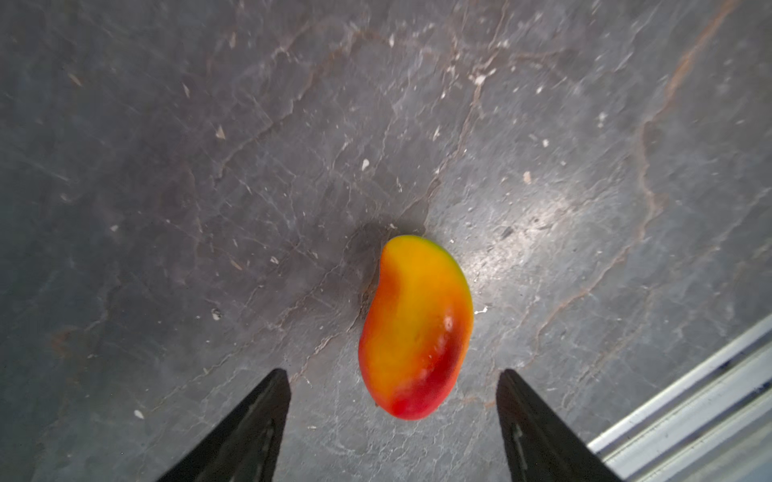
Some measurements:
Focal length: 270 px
8.1 centimetres: is the mango wider than that? (yes/no)
No
What's the end-to-end length of the mango?
Approx. 7.7 centimetres
